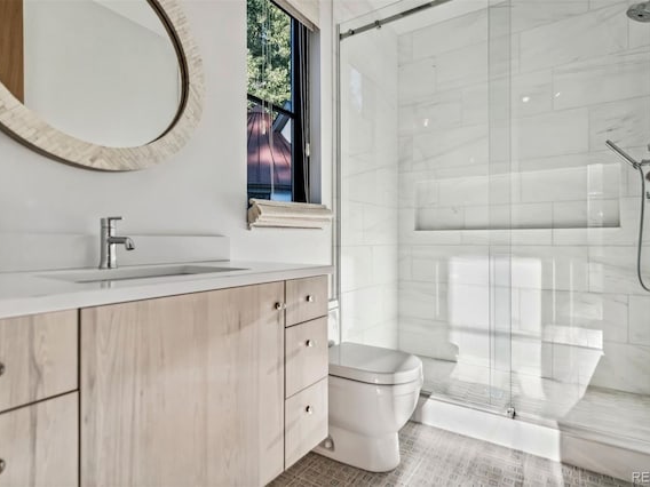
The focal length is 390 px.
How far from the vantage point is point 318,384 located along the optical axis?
1.30 metres

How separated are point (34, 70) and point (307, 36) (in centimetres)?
149

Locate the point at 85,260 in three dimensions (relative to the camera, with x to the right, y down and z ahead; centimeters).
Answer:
(-68, 5, 113)

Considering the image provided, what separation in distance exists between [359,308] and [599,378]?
1.32 metres

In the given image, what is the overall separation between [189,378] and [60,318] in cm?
30

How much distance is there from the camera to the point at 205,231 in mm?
1480

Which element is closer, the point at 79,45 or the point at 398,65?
the point at 79,45

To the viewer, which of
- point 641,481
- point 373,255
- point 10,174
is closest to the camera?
point 10,174

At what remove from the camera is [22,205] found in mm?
1023

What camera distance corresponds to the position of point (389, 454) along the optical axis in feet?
5.41

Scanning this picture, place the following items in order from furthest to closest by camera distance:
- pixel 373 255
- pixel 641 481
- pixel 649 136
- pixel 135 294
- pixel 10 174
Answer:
pixel 373 255 → pixel 649 136 → pixel 641 481 → pixel 10 174 → pixel 135 294

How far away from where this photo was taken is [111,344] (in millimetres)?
722

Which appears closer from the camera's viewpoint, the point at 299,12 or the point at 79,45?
the point at 79,45

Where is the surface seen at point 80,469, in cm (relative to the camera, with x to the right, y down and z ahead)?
(-42, 39, 68)

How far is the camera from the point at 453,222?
241cm

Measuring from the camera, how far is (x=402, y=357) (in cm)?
176

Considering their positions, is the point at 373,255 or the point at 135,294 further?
the point at 373,255

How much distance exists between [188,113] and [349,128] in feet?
3.97

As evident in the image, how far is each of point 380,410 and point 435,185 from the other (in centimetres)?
148

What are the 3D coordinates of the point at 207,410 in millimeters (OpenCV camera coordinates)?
(-267, 384, 894)

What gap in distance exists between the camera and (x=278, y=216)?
173cm

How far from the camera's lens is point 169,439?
2.69 feet

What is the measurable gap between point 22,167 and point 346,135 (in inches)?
66.2
